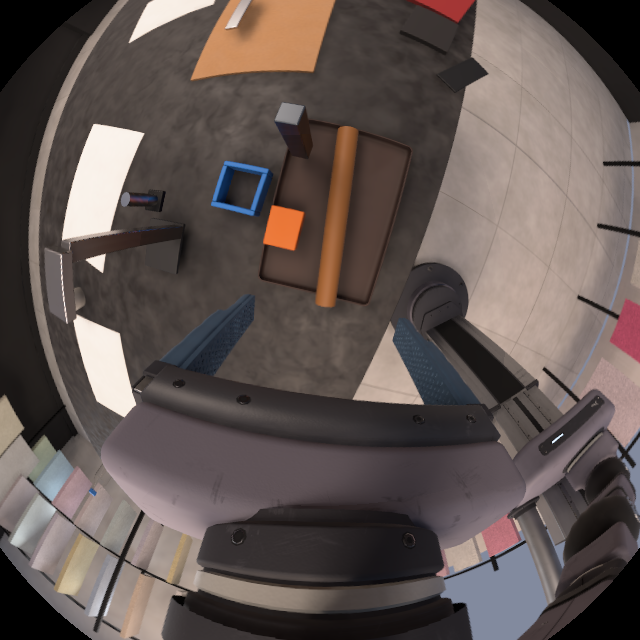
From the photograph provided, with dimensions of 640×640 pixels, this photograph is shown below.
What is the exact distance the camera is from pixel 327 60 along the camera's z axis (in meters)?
0.232

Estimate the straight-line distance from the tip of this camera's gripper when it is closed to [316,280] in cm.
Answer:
19.0

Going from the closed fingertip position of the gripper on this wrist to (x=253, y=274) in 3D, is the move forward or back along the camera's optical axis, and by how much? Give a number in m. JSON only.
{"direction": "forward", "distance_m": 0.180}

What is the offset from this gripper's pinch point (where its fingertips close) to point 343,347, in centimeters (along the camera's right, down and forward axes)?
(3.8, 5.2, 22.8)

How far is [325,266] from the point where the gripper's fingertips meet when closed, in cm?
14.9

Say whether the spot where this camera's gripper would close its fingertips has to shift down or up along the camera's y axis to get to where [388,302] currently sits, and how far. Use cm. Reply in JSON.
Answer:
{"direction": "up", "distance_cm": 2.9}

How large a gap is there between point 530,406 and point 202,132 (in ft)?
3.398

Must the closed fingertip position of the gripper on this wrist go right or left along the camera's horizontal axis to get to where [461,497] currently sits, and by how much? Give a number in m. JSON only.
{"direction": "right", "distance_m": 0.031}

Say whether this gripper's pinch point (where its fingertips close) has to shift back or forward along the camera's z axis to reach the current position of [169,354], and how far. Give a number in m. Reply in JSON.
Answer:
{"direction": "back", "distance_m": 0.110}

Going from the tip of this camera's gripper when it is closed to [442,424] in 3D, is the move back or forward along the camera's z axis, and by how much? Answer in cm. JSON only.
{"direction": "back", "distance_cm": 13.9}

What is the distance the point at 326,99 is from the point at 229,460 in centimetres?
45.5

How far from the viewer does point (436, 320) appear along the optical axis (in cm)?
108.3

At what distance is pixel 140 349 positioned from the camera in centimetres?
46.0

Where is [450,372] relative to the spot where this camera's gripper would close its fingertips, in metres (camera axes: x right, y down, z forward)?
(0.072, 0.032, -0.085)

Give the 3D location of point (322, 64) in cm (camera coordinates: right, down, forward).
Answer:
(0.4, -44.3, 23.7)

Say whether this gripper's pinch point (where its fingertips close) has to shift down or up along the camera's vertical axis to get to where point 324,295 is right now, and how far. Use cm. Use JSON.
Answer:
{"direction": "up", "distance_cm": 3.5}

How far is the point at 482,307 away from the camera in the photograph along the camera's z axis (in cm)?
120.6

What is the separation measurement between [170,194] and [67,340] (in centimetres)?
67.4

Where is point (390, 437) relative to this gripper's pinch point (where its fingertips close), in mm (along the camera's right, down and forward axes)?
(16, 36, -145)

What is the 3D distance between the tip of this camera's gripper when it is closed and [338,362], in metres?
0.256
